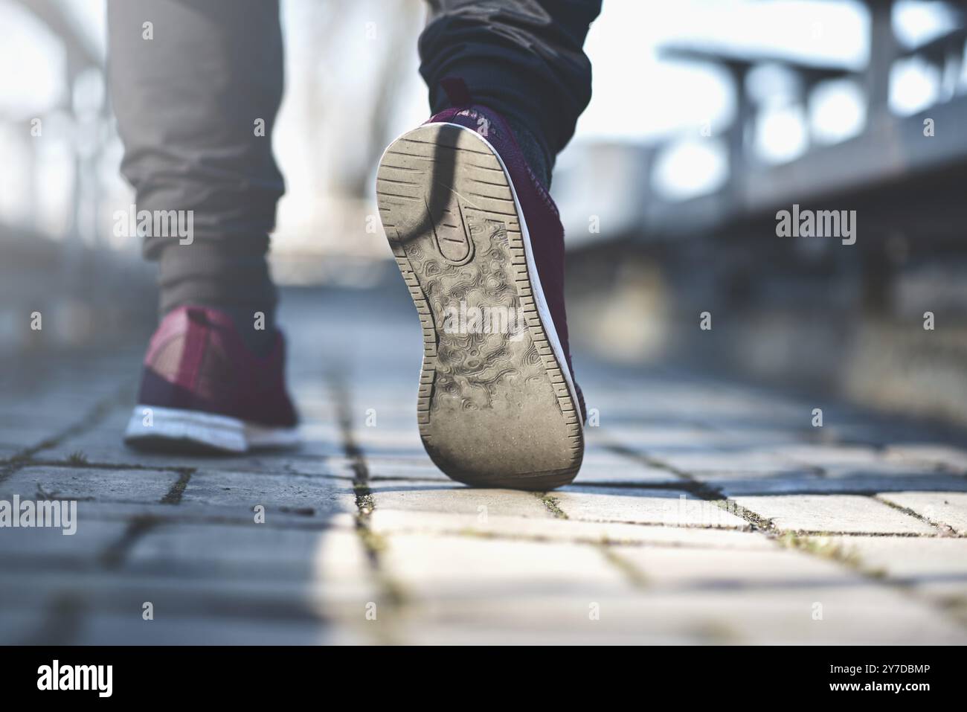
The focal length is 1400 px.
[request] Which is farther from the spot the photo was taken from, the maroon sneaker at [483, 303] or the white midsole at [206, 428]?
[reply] white midsole
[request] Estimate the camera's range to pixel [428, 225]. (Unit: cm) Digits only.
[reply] 91.5
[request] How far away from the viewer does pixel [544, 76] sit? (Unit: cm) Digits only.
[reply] 96.9
